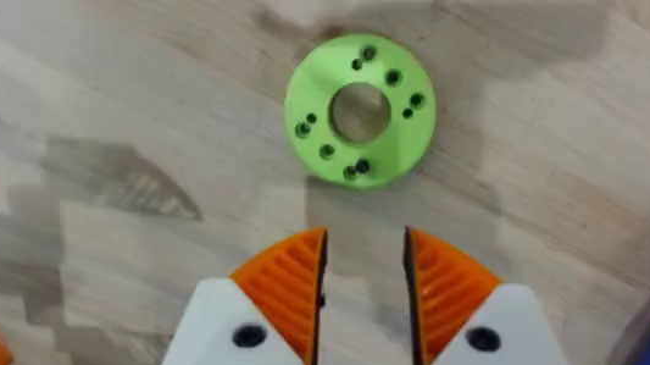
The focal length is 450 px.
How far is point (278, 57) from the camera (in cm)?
26.4
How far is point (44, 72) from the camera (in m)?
0.269
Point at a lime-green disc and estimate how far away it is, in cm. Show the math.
Location: (356, 59)
Edges: (286, 92), (433, 128)
Size in pixels = sqrt((433 - 286)**2 + (128 - 92)**2) = 151 px
Real size ~ 8.6 cm
Distance from the camera = focal length * real size / size in pixels = 450 * 8.6 / 151 = 25.6 cm
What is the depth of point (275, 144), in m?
0.283
